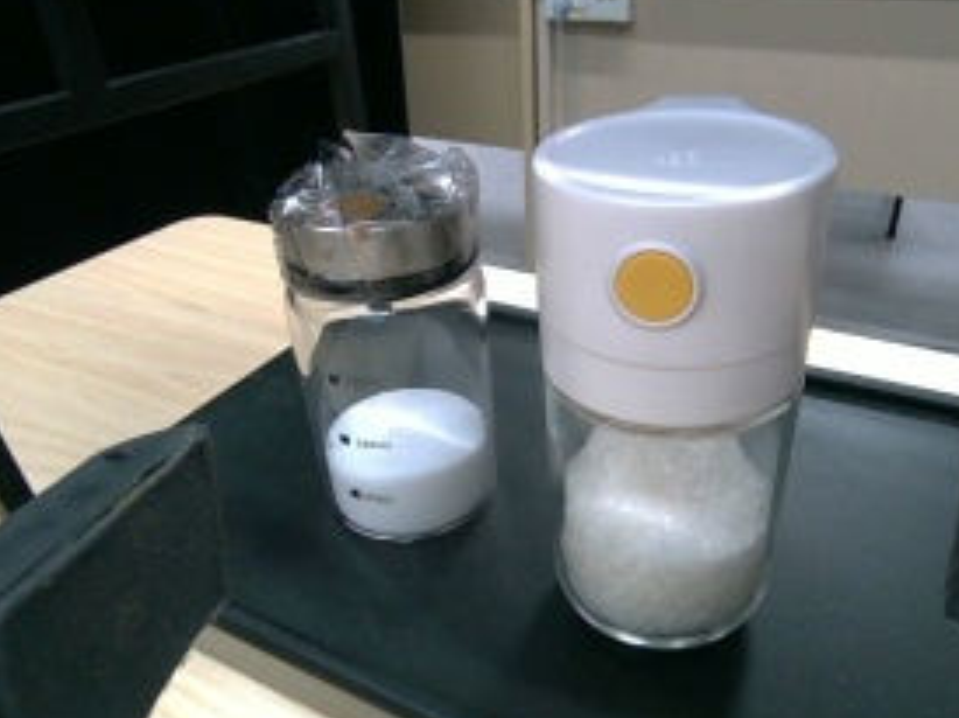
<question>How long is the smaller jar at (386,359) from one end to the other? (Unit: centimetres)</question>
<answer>13</answer>
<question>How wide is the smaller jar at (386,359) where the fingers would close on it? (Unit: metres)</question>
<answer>0.05</answer>
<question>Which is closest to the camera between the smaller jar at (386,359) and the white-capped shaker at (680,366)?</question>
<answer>white-capped shaker</answer>
